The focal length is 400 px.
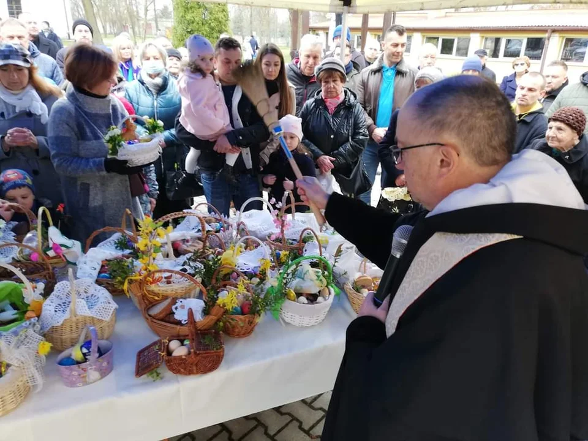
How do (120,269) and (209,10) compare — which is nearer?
(120,269)

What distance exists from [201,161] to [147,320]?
1943 millimetres

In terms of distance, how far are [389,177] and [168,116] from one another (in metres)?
2.31

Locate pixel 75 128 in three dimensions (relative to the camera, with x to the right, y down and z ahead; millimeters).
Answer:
(-1403, -588, 2562)

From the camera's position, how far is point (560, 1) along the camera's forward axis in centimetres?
315

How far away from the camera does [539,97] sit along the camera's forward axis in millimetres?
4074

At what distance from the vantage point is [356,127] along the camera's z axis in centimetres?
392

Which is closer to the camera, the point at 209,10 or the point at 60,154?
the point at 60,154

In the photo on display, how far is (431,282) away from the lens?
107 cm

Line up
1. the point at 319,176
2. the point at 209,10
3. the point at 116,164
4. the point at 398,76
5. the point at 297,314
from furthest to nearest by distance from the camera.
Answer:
the point at 209,10 → the point at 398,76 → the point at 319,176 → the point at 116,164 → the point at 297,314

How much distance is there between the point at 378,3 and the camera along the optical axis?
4.34 metres

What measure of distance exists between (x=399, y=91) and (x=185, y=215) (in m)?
3.36

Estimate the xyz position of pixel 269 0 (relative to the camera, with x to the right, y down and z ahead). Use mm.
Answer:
(-273, -2420, 4383)

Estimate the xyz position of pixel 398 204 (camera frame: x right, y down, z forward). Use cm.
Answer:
(97, -15, 370)

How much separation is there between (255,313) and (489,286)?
102 centimetres

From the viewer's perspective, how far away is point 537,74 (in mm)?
4133

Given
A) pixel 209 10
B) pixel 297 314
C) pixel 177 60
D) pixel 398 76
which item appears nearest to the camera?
pixel 297 314

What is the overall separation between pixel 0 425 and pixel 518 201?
5.65 feet

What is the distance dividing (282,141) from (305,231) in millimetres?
590

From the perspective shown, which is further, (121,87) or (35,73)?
(121,87)

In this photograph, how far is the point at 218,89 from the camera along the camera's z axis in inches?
127

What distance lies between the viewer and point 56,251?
2.03m

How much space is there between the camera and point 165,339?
1.60 meters
